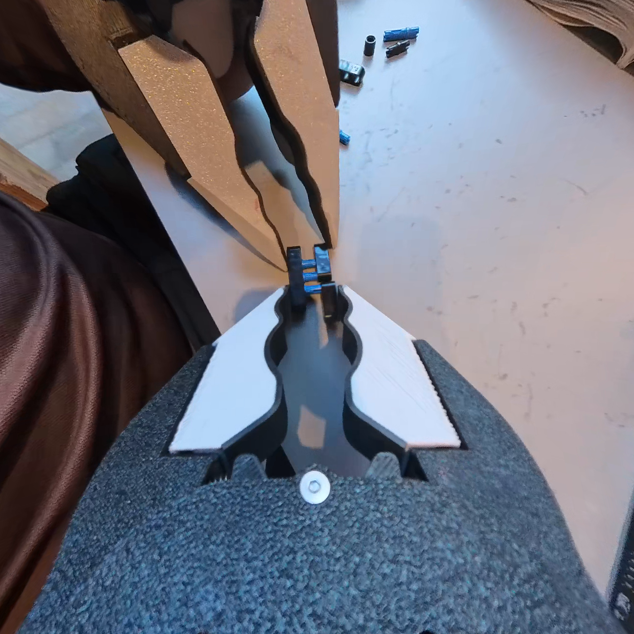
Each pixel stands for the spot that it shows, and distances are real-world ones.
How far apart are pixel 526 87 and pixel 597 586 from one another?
0.285m

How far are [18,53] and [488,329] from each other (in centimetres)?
32.6

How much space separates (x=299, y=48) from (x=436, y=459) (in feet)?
0.485

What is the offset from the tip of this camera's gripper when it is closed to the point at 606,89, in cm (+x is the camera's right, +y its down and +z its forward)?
(19.3, -13.7, 2.4)

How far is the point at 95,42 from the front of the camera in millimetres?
86

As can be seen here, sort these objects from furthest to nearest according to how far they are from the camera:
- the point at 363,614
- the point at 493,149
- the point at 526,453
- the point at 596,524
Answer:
the point at 493,149 → the point at 596,524 → the point at 526,453 → the point at 363,614

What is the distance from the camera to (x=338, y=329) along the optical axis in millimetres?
150

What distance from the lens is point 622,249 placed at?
155mm

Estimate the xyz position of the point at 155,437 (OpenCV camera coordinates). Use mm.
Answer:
(-39, 29, 64)

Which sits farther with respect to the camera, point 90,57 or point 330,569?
point 90,57

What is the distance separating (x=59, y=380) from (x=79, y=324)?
1.29 inches

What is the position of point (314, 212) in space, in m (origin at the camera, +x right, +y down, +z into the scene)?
(-0.001, -0.057, 0.145)

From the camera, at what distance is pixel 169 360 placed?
0.661ft

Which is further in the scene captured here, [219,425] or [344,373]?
[344,373]

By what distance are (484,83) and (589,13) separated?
0.255ft

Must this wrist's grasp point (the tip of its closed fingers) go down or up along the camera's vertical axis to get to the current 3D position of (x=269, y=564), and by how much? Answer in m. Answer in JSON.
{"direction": "down", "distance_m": 0.053}

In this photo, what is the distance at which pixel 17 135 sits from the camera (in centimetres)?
99.8

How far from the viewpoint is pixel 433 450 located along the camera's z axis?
0.062m

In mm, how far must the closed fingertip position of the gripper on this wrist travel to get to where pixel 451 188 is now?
108

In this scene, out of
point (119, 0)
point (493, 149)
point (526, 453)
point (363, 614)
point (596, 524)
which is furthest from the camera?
point (493, 149)

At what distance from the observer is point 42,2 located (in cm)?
7.9

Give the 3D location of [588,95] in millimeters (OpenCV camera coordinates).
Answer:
(180, -147, 176)

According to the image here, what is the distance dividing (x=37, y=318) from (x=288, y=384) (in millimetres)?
135

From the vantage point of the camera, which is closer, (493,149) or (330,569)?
(330,569)

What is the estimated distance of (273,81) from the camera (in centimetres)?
10.6

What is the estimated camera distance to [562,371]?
5.60 inches

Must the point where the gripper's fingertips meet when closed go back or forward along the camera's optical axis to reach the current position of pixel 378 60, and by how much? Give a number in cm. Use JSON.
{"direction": "forward", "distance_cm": 3.5}
